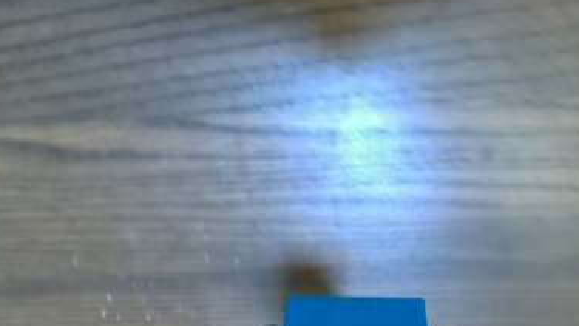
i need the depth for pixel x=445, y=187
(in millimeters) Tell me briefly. The camera is 204 mm from pixel x=445, y=187.
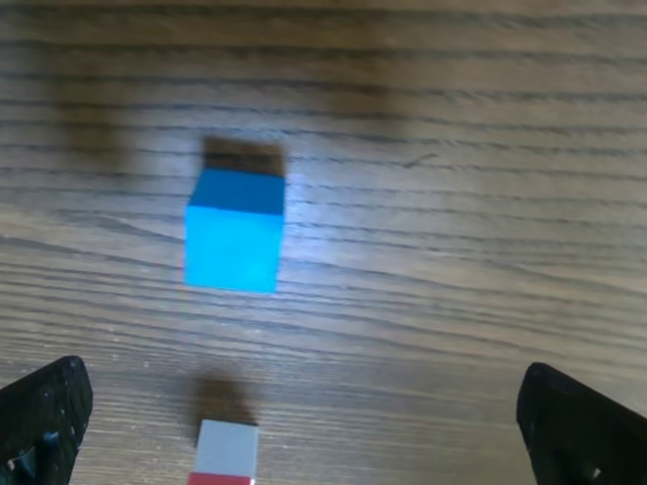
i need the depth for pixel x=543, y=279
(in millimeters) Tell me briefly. The camera is 170 mm from pixel x=543, y=279.
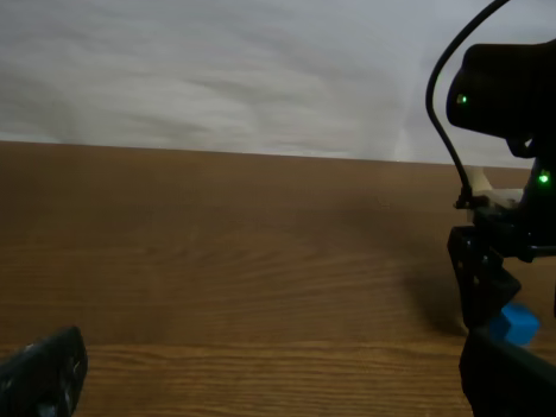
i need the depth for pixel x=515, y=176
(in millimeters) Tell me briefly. The camera is 659 mm from pixel x=515, y=176.
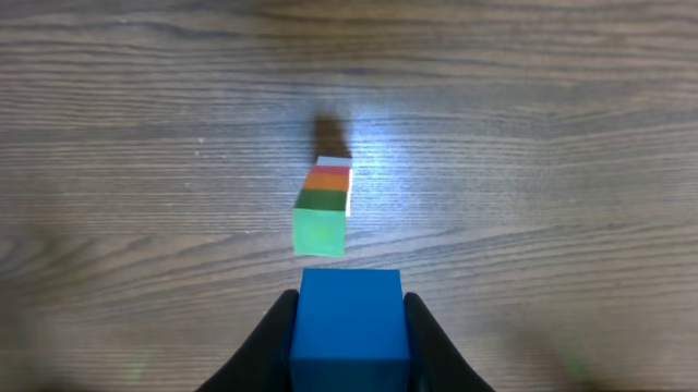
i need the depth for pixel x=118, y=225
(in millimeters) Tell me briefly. The camera is 291 mm from pixel x=118, y=225.
